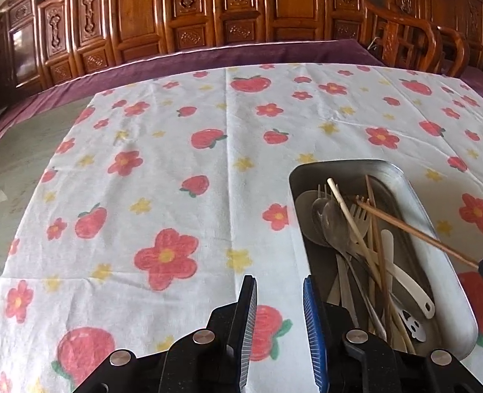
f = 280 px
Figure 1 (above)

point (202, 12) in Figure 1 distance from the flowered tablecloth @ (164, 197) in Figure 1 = 42.2 inches.
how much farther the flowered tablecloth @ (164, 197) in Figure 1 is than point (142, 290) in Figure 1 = 3.2 inches.
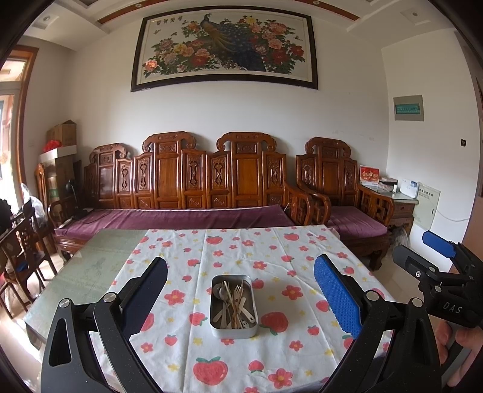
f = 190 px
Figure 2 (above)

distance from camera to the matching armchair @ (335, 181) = 64.8 inches.
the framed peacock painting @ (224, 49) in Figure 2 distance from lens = 49.8 inches.
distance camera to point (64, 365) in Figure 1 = 7.6 inches.
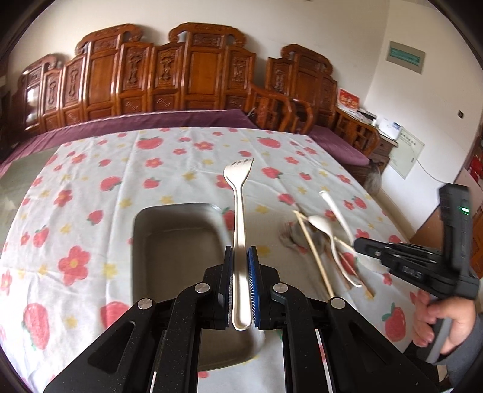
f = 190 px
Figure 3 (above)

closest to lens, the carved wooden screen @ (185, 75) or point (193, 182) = Point (193, 182).
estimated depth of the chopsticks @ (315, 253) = 11.3 inches.
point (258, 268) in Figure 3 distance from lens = 3.7 inches.
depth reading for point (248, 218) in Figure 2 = 54.1 inches.
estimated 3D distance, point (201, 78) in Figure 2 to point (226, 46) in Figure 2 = 16.8 inches.
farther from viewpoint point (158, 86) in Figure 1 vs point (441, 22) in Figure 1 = Point (441, 22) in Figure 1.
